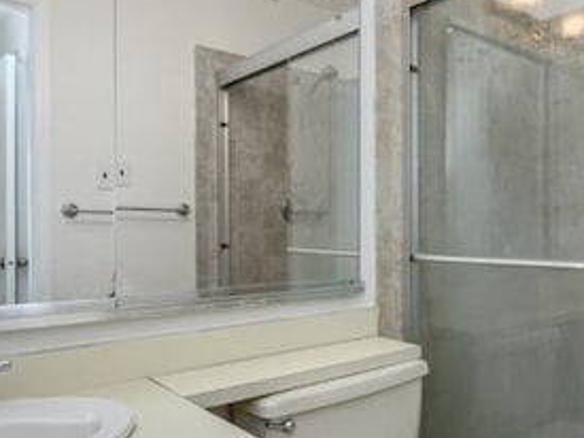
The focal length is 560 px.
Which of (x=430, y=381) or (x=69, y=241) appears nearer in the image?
(x=69, y=241)

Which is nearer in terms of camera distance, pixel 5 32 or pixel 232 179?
pixel 5 32

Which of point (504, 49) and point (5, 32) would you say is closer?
point (5, 32)

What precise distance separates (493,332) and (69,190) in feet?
3.89

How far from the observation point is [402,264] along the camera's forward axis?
1825mm

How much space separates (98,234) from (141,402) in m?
0.41

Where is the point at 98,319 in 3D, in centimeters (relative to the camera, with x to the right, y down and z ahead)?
(-40, 23, 137)

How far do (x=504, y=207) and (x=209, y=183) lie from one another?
83cm

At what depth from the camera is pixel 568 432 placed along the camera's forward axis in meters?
1.40

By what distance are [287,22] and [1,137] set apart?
78 cm

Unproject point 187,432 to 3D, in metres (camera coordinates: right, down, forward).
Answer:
(-0.16, 0.37, 1.02)

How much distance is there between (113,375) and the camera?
1.36 metres

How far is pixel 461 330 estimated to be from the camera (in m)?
1.72

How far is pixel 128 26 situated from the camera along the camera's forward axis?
1.47m

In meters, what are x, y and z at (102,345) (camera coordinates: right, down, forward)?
(-0.39, 0.28, 1.35)

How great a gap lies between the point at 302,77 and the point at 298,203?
0.38 m

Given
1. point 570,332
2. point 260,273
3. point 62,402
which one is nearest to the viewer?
point 62,402

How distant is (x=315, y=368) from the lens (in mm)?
1382

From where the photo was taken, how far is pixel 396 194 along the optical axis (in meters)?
1.82

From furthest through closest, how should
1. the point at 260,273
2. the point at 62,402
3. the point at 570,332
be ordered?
1. the point at 260,273
2. the point at 570,332
3. the point at 62,402

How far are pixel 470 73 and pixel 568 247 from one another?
665 millimetres

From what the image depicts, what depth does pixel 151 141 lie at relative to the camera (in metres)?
1.49

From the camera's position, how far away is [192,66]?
5.08ft
